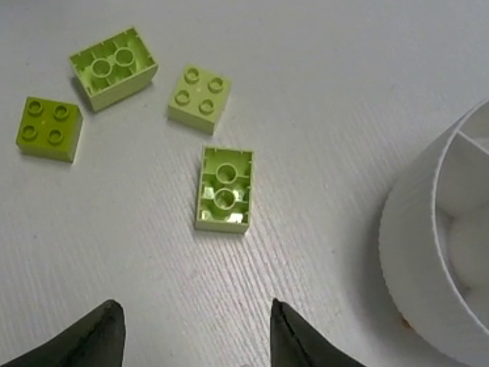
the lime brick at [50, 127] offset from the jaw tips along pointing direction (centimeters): 18
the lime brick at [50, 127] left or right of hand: left
